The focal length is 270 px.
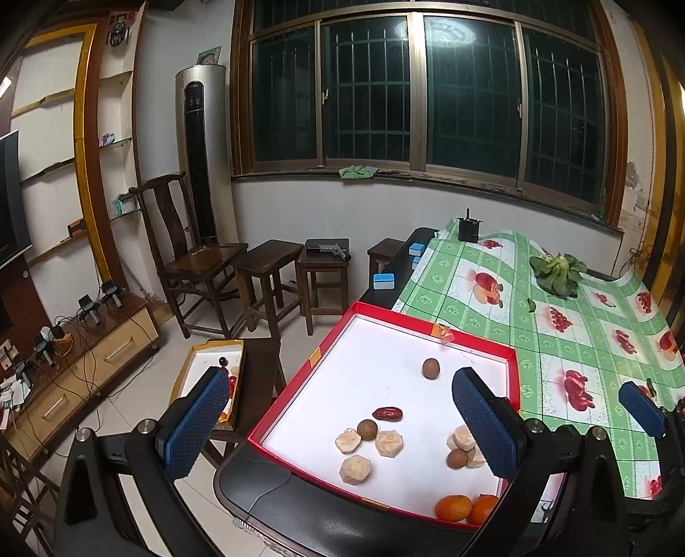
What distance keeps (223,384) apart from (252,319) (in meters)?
1.521

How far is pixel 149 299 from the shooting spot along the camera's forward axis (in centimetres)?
153.7

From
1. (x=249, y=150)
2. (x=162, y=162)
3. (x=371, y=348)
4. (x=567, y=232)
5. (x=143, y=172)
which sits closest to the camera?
(x=371, y=348)

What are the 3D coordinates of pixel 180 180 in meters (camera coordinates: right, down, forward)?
(-0.970, -0.601, 1.317)

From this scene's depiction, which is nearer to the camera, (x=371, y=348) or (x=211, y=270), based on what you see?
(x=371, y=348)

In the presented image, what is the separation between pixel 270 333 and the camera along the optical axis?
1.519 metres

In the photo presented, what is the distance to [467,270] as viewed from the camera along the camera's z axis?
0.499 metres

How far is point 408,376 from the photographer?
0.308m

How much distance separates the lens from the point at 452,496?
0.515ft

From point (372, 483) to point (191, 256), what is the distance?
155.1 cm

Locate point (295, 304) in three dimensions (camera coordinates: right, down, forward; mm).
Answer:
(-270, 148, 1516)

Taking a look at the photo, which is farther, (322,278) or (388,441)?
(322,278)

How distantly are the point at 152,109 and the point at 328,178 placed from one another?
1313 mm

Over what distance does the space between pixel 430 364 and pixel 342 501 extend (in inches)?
7.39

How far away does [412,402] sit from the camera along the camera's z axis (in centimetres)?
27.3

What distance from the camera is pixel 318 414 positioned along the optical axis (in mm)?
260

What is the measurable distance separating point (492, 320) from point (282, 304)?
1.438 metres

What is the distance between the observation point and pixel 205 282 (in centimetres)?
123.0

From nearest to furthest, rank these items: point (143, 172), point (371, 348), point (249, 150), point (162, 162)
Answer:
1. point (371, 348)
2. point (143, 172)
3. point (162, 162)
4. point (249, 150)

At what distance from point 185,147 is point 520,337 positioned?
1.834m

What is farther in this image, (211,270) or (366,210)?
(366,210)

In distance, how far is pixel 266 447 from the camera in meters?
0.221

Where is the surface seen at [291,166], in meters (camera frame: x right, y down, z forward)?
(-0.350, -0.771, 1.705)
